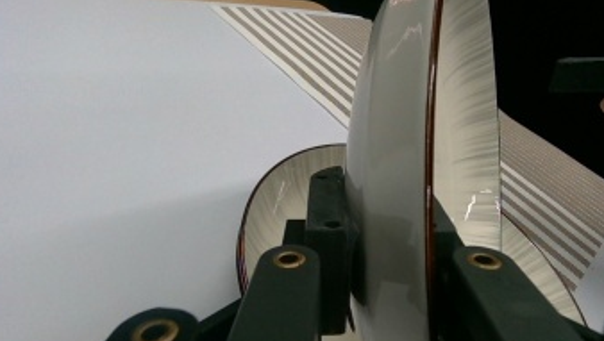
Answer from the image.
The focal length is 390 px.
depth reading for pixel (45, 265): 167 mm.
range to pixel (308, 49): 450 mm.
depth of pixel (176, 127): 266 mm.
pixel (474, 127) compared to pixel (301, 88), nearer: Pixel (474, 127).
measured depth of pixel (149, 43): 340 mm.
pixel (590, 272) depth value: 298 mm.
